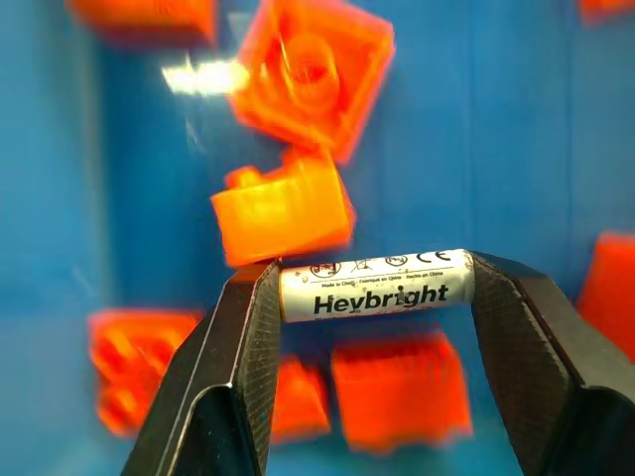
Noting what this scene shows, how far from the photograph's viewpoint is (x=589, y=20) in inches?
4.46

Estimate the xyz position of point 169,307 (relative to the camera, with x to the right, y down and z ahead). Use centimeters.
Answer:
(-4.1, 2.0, 11.3)

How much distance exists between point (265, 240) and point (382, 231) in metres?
0.038

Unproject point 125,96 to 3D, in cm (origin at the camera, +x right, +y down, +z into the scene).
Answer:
(-5.2, -4.0, 10.9)

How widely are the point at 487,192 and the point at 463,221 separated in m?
0.011

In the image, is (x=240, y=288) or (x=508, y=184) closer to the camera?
(x=240, y=288)

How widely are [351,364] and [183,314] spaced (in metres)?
0.049

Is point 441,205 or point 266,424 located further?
point 441,205

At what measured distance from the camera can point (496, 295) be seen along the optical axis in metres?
0.084

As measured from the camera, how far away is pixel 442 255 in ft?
0.325

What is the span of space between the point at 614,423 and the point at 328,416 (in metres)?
0.072

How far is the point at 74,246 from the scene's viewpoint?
0.105 metres

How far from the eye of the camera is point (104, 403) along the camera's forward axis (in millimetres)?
98

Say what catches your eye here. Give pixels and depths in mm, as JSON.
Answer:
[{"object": "battery", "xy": [375, 284], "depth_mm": 95}]

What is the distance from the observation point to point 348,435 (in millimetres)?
102

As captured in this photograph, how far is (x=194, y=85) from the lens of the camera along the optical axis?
10.9 cm

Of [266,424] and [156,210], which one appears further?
[156,210]

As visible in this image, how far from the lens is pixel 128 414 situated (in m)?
0.098
